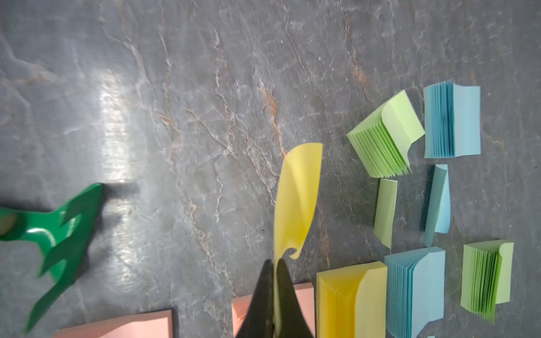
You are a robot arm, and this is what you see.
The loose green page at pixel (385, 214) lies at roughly 203 millimeters from the camera.
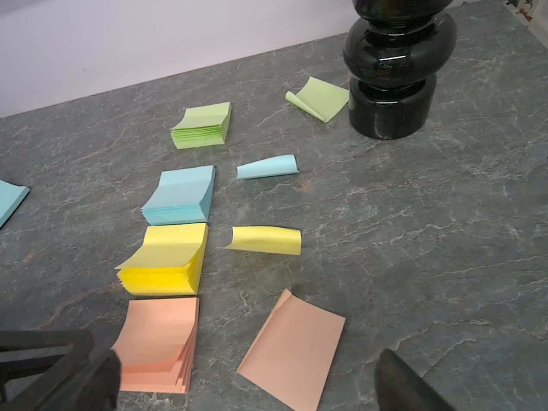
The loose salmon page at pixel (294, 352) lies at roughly 244 millimeters from the camera.
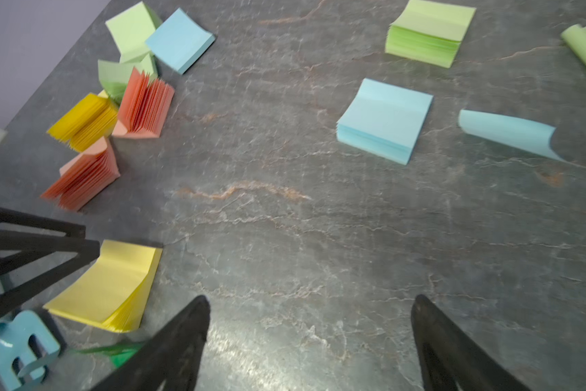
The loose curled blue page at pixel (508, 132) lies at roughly 221 millimeters from the camera.
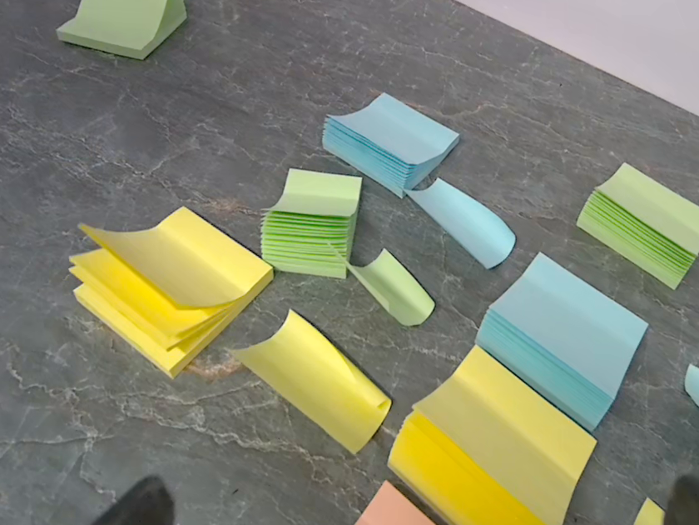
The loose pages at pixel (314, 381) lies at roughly 300 millimeters from the camera.
